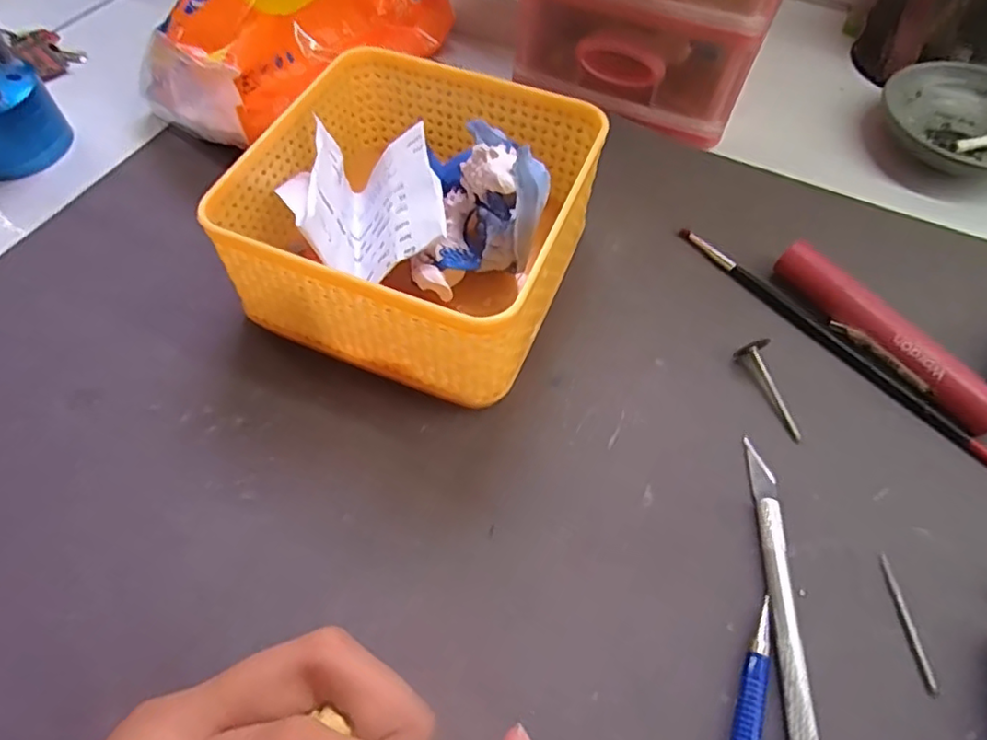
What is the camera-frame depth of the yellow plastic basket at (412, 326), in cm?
26.8
